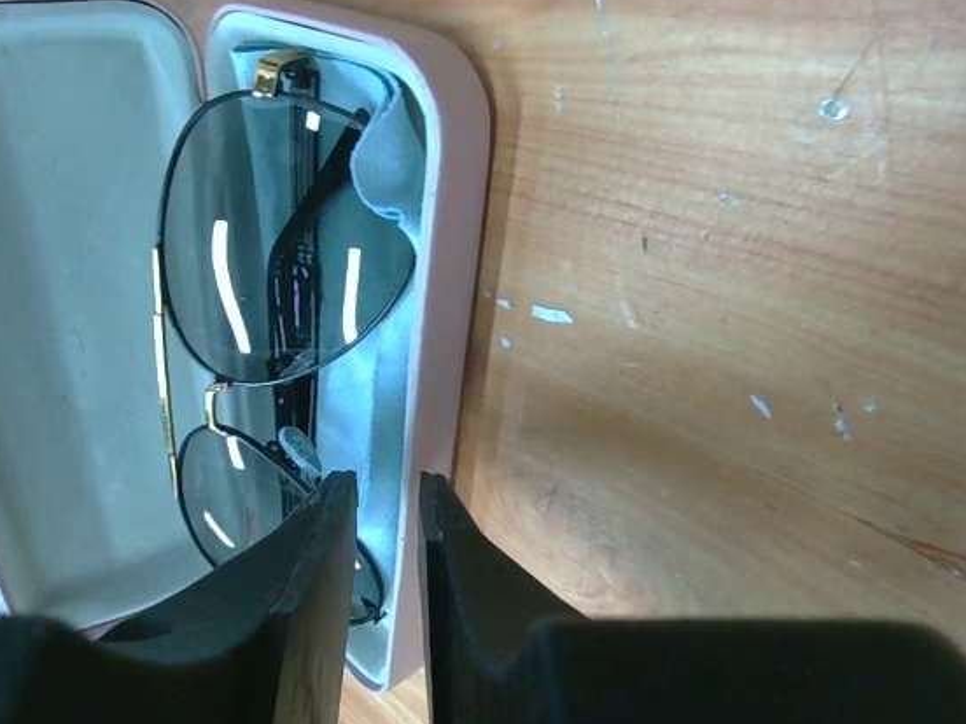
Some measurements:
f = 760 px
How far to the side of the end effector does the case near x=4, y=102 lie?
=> 7.6 cm left to line up with the case near x=4, y=102.
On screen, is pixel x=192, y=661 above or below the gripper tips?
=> Pixel x=192, y=661 appears below the gripper tips in the photo.
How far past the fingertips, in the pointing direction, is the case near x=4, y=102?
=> Around 5.7 cm to go.
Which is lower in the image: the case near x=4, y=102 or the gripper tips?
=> The gripper tips are lower in the image.
